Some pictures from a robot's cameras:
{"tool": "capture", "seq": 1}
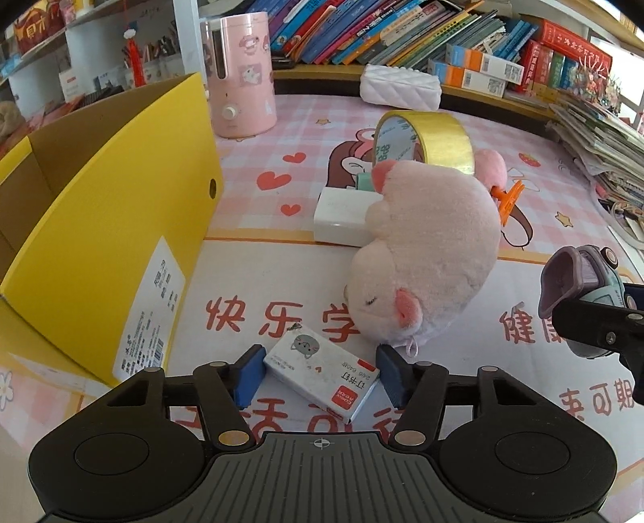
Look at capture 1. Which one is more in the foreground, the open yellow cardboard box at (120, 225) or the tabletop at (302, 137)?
The open yellow cardboard box
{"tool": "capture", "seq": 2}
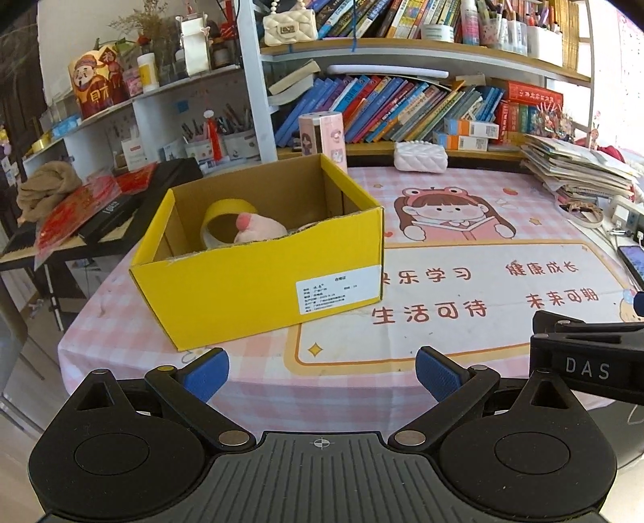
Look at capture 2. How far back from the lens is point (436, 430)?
About 6.1 centimetres
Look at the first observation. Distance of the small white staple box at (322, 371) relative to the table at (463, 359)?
About 8.7 centimetres
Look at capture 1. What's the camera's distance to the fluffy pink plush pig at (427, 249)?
About 13.6 centimetres
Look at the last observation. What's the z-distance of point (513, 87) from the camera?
About 59.7 centimetres
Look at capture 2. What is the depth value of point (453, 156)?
About 67.8 centimetres
